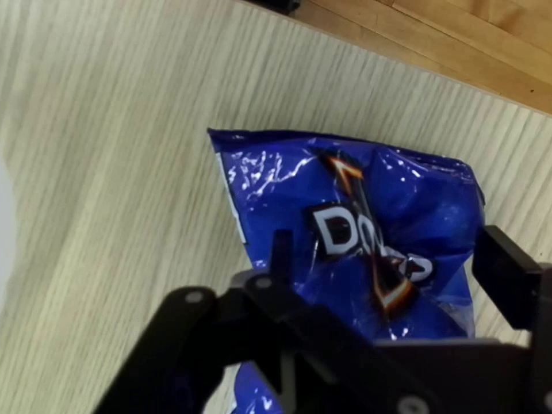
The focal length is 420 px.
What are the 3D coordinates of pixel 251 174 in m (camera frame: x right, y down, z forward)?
(-0.009, -0.012, 0.158)

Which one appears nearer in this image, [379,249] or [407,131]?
[379,249]

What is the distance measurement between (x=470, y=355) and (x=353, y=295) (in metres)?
0.061

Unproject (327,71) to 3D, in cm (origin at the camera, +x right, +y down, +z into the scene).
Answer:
(2.4, -6.2, 19.1)

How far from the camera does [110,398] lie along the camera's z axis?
84mm

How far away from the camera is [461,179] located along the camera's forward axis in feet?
0.534

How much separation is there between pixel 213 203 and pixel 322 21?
0.803 metres

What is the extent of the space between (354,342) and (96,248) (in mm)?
157

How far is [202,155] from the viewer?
0.652ft

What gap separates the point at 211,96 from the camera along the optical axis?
7.67 inches

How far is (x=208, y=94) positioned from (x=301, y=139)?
5.9cm

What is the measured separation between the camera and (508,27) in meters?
0.866

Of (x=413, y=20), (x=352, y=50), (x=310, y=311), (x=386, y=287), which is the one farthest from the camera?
(x=413, y=20)

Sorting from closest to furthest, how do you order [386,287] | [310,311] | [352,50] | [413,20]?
[310,311], [386,287], [352,50], [413,20]

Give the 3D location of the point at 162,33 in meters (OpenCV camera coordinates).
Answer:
(-0.050, -0.077, 0.192)

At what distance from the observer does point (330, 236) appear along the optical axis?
0.153 metres

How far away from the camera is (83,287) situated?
21.0cm

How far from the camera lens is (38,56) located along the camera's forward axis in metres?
0.197

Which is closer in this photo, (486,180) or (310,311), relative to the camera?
(310,311)

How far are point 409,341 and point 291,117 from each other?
0.124 meters

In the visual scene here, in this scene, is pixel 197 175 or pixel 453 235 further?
pixel 197 175

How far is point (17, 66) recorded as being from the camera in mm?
198

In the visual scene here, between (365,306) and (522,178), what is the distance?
10.8cm
